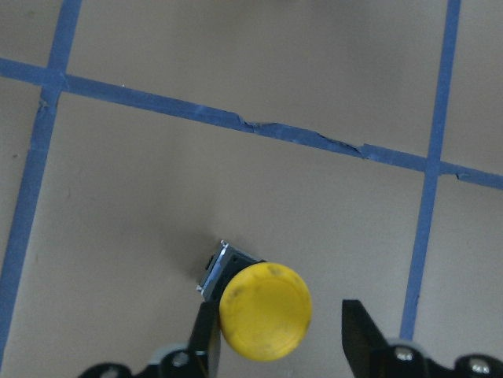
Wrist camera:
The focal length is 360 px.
Across, is the yellow cap bigger than 2 cm? Return JSON.
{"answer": true}
What's the camera's distance to the yellow cap in cm? Roughly is fine. Return JSON.
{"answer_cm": 14}
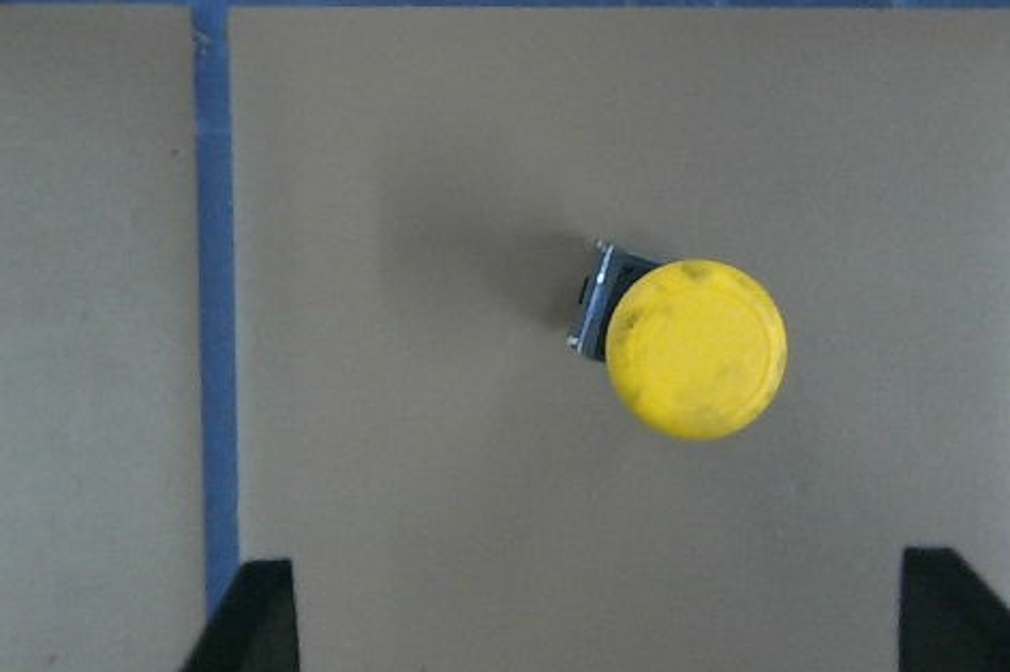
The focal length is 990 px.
What's the camera's distance to the yellow cap in cm? Roughly is fine. Return JSON.
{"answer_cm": 21}
